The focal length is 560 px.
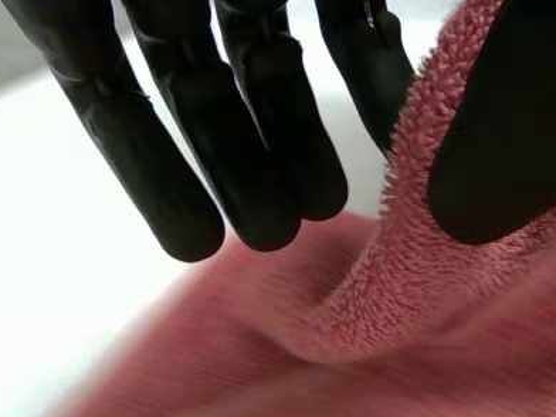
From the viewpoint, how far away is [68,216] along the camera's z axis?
14.92 inches

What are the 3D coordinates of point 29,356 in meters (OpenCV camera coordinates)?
(-0.121, 0.073, 0.279)

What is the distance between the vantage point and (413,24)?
0.538 metres

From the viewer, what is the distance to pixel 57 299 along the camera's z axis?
31.1 cm

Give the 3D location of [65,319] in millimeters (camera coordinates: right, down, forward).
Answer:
(-110, 59, 298)

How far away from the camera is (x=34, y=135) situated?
491 millimetres

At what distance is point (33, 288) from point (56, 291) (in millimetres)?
14

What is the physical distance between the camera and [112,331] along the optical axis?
288 millimetres

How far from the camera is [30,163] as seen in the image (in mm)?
447

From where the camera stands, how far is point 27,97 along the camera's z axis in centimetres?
57.3

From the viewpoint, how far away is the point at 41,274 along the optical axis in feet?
1.085

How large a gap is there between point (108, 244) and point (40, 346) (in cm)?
8.2

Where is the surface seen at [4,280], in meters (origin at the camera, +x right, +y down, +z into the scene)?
(-0.155, 0.042, 0.330)

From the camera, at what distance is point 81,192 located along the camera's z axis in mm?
403

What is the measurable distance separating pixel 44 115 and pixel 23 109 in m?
0.032

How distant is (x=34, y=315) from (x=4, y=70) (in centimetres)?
39.8
